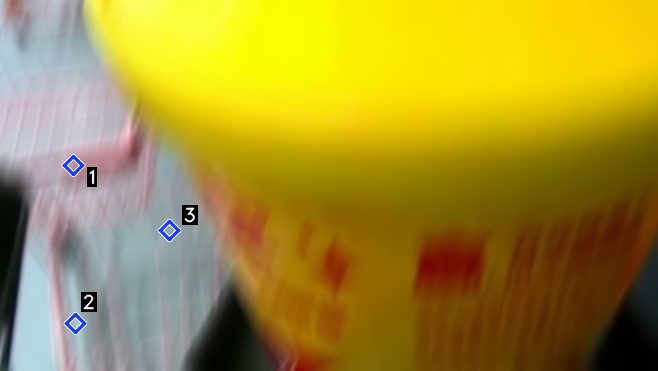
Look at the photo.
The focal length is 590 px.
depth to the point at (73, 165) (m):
0.7
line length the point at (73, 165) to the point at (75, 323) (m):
0.8
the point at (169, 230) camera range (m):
1.5
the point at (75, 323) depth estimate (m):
1.3
